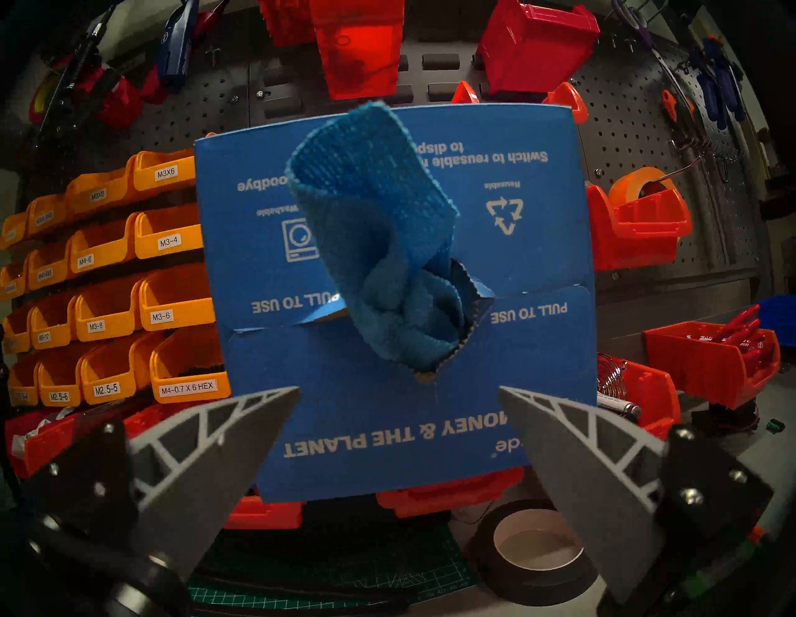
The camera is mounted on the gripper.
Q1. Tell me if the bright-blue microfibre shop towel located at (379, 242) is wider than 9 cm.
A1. no

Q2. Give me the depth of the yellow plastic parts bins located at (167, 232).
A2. 28.2 cm

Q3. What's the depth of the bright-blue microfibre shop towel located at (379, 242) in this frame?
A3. 9.1 cm

